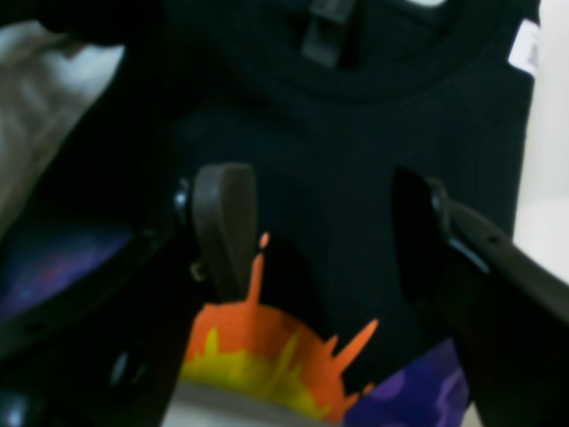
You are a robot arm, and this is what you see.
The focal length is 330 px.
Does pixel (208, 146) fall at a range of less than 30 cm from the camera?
yes
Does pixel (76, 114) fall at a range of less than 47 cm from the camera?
yes
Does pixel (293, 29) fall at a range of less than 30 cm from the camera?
yes
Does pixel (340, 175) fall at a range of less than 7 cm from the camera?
no
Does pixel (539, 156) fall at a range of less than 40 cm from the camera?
yes
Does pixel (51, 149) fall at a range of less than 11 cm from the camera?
no
